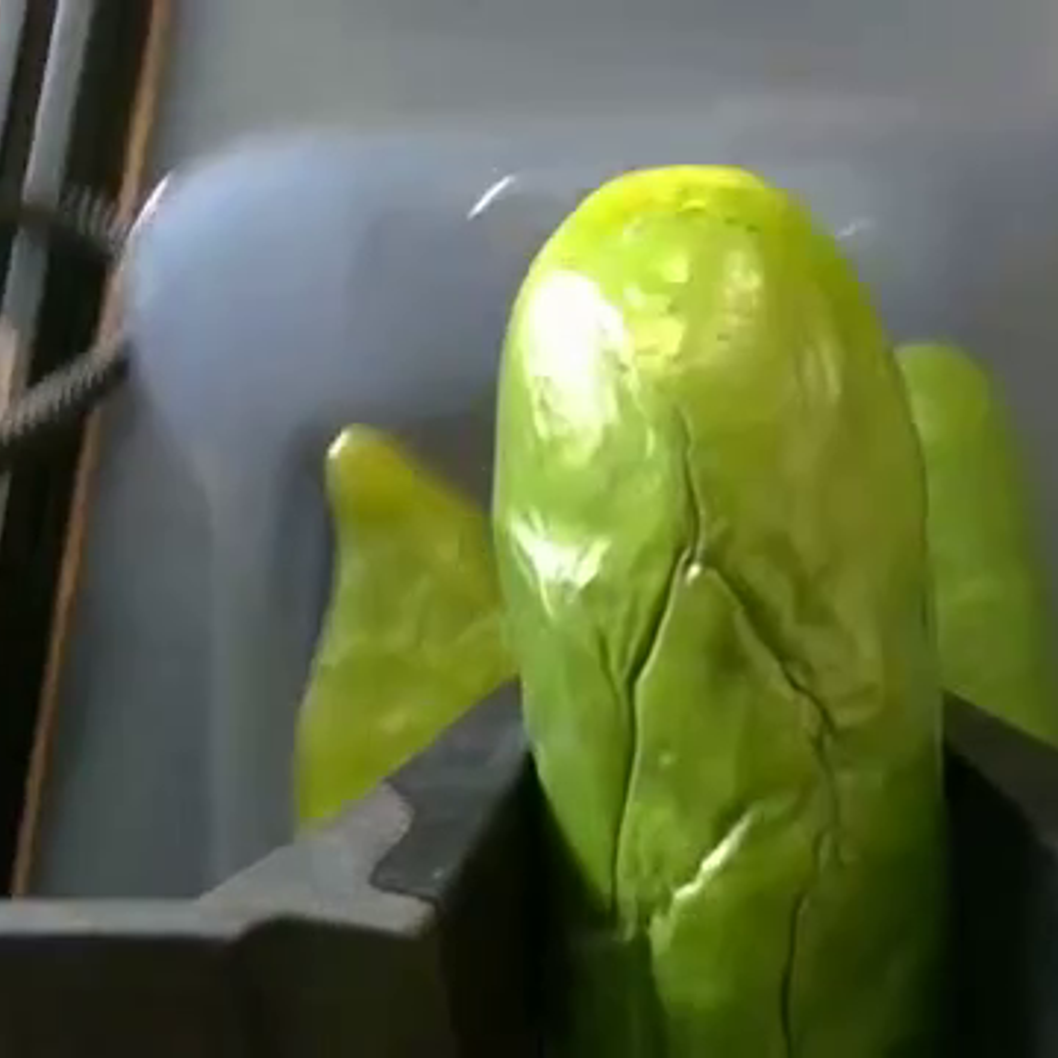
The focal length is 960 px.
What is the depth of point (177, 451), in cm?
19.3
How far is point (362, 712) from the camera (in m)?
0.15
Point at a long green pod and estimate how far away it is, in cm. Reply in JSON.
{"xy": [712, 468], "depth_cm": 6.9}
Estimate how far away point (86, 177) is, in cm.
20.1
